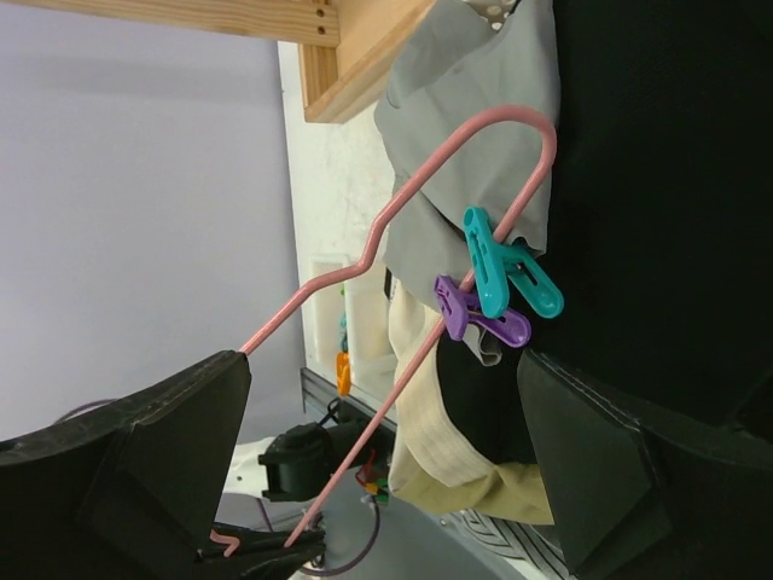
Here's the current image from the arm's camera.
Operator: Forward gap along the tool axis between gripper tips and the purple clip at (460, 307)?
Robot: approximately 3cm
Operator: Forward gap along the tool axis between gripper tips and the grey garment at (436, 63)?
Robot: approximately 20cm
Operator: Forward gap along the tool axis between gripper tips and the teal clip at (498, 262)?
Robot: approximately 3cm
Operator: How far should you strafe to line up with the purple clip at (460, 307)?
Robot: right: 3cm
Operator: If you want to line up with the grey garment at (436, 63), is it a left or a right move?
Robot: right
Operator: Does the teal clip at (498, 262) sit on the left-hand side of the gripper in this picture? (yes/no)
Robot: no
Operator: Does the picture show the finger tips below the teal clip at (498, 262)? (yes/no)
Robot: yes
